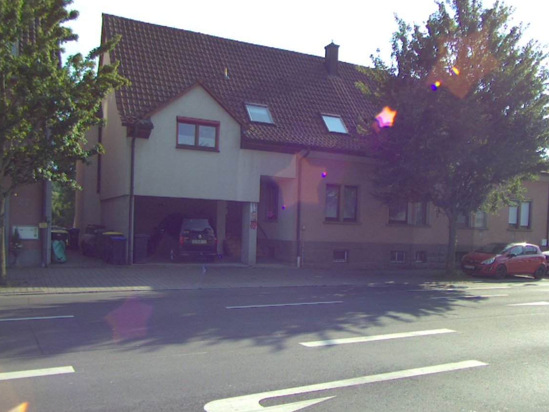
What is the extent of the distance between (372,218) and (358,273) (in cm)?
429

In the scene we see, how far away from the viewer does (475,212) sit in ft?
81.7

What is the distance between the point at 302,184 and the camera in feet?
65.8

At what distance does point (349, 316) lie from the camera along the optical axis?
8855 millimetres

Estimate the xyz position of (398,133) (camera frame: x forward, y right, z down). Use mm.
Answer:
(17439, 4330, -2429)

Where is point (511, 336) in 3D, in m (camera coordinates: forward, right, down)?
(7.58, 3.66, 1.94)

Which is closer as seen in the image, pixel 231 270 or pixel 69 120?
pixel 69 120

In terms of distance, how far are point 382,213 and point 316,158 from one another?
165 inches

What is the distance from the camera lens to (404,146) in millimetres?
17895

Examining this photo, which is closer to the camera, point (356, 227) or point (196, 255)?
point (196, 255)

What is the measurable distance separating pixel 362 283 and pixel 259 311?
281 inches

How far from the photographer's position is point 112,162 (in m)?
18.2

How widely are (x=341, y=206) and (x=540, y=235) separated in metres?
12.9

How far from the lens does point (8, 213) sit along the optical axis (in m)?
14.7

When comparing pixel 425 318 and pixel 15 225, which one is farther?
pixel 15 225

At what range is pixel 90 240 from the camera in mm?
18737

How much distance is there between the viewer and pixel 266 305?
985 cm

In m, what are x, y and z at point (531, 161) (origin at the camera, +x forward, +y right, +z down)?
(19.56, 9.96, -1.61)

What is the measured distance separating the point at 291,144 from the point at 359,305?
10071 mm

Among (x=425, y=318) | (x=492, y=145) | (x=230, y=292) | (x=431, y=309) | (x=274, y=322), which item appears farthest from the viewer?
(x=492, y=145)

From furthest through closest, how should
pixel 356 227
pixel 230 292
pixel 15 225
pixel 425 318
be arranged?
1. pixel 356 227
2. pixel 15 225
3. pixel 230 292
4. pixel 425 318

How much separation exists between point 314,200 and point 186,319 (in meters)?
12.9

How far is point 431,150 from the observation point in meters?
17.2
